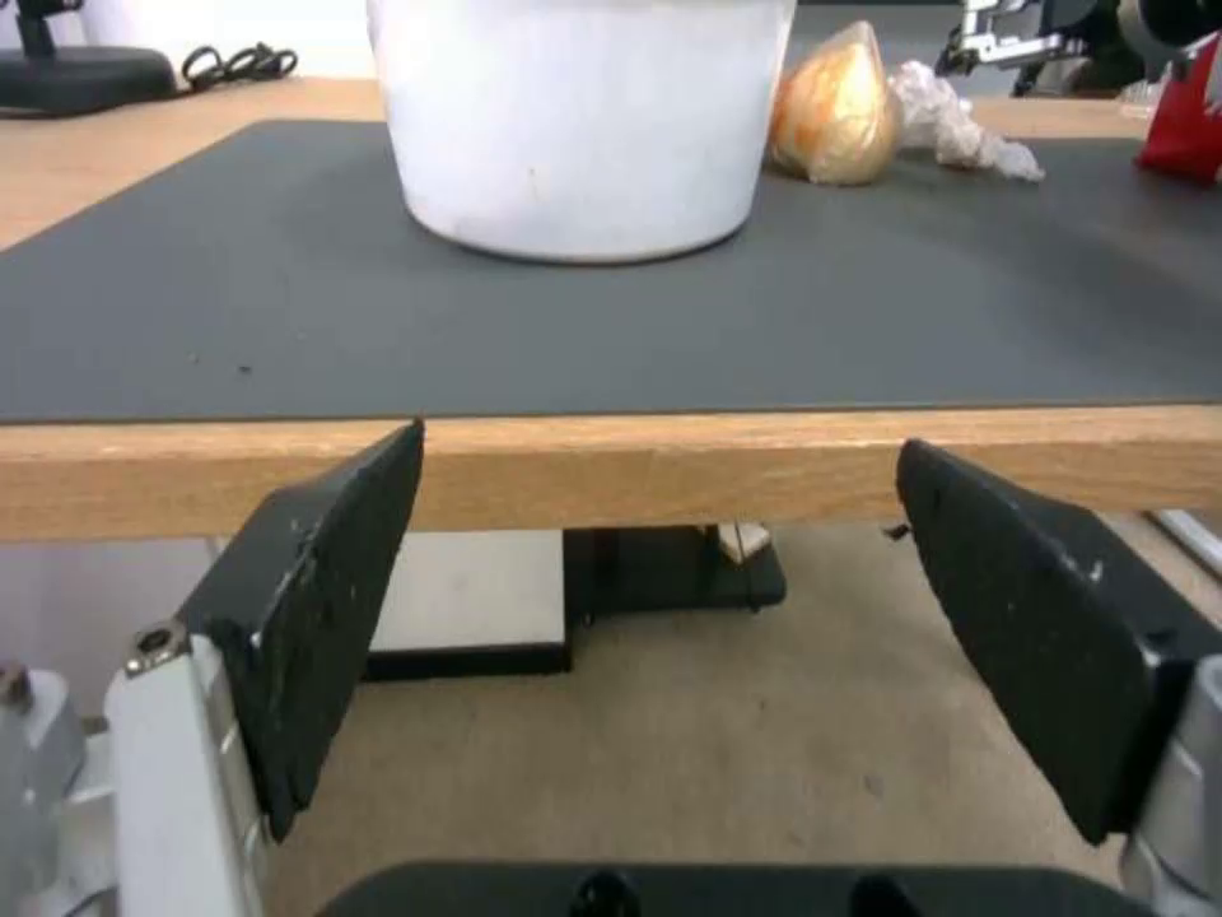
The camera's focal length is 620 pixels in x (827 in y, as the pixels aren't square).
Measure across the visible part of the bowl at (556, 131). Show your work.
Physical size ≈ 17.3 cm
Edges: (388, 131), (766, 131)
Size in the image = 766 - 388 = 378 px
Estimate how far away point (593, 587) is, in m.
1.260
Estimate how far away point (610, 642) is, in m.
1.196
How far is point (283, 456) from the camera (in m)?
0.169
